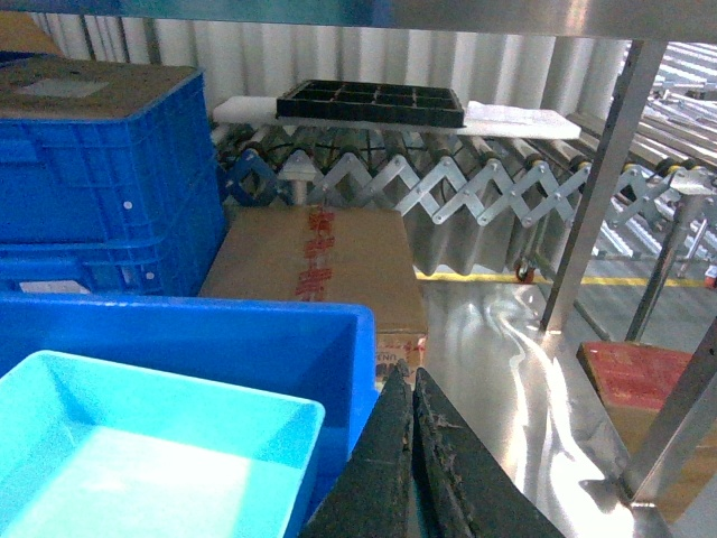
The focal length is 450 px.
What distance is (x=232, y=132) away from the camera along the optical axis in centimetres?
114.6

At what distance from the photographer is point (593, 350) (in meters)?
1.011

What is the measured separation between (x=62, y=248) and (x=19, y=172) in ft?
0.336

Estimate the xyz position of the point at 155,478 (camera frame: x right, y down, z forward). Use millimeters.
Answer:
(-219, 207, 464)

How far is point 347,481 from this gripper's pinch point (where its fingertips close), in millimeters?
37

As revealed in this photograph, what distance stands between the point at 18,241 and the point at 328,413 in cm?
46.9

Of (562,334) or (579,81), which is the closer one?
(562,334)

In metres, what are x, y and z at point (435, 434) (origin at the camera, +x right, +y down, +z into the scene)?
(0.012, 0.027, 0.077)

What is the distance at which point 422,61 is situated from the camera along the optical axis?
1.460 meters

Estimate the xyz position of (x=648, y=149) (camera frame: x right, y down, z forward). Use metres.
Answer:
(0.700, -0.322, 1.107)

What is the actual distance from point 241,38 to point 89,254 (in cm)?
113.1

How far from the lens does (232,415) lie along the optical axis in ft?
1.502

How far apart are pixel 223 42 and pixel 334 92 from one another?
1.619 feet

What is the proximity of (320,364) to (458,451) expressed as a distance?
0.410m

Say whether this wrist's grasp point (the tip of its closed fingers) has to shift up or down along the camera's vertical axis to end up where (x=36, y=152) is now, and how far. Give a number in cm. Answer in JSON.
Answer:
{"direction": "up", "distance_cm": 16.9}

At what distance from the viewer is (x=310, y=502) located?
0.446m

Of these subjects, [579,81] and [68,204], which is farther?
[579,81]

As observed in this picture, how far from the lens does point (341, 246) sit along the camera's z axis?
89.9cm

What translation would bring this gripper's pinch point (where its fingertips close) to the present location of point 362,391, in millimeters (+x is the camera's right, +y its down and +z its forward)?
(-12, 67, 257)

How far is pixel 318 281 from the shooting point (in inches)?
31.39

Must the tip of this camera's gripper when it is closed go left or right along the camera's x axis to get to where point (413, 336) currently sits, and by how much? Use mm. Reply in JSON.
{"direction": "right", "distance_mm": 67}

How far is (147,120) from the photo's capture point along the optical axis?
57.1 centimetres

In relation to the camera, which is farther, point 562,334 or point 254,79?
point 254,79

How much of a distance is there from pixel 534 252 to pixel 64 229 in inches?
59.60

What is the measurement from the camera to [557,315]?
3.093 feet

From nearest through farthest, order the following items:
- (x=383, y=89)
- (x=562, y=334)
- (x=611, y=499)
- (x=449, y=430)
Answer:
(x=449, y=430)
(x=611, y=499)
(x=562, y=334)
(x=383, y=89)

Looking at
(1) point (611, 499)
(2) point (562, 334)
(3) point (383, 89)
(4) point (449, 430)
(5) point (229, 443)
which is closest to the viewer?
(4) point (449, 430)
